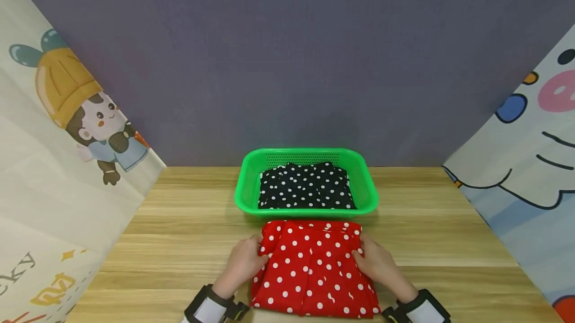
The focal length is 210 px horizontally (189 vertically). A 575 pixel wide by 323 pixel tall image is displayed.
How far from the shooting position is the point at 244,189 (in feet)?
1.96

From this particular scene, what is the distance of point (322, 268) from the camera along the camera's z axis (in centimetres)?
46.3

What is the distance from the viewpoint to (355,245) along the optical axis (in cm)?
48.6

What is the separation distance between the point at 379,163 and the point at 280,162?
0.34 metres

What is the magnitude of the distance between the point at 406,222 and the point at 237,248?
0.46 meters

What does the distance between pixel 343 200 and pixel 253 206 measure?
10.22 inches

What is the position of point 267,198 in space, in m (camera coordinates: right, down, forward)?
(-0.051, 0.117, 0.592)

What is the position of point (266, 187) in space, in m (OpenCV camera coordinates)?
(-0.057, 0.086, 0.632)

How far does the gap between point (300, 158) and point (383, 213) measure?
30.9cm

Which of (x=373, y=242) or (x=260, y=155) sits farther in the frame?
(x=260, y=155)

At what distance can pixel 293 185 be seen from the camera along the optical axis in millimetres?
635

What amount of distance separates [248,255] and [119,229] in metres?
0.41

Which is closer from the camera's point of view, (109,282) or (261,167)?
(109,282)

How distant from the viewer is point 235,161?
0.76m

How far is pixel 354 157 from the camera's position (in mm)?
654

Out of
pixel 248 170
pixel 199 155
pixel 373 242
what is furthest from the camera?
pixel 199 155

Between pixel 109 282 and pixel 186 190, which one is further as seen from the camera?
pixel 186 190

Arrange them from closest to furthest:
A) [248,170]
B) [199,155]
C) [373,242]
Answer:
[373,242], [248,170], [199,155]

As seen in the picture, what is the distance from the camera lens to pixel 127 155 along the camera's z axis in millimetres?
595

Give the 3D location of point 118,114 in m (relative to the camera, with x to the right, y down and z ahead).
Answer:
(-0.443, -0.139, 0.559)

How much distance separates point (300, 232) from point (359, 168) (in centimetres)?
28.4

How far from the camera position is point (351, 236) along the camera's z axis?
0.49 meters

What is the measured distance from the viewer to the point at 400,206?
63.1 cm
